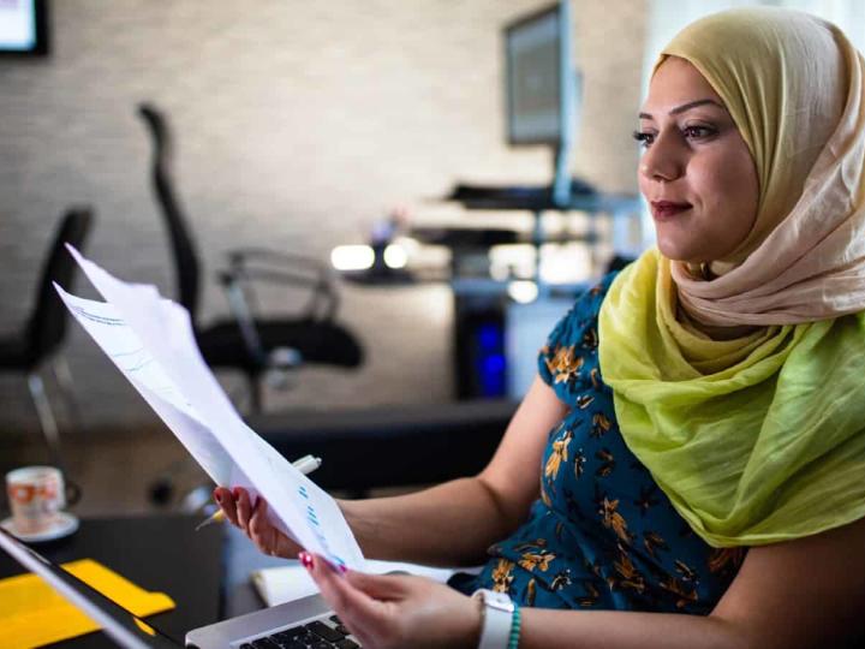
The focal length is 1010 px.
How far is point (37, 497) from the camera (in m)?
1.33
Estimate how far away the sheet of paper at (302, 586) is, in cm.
122.9
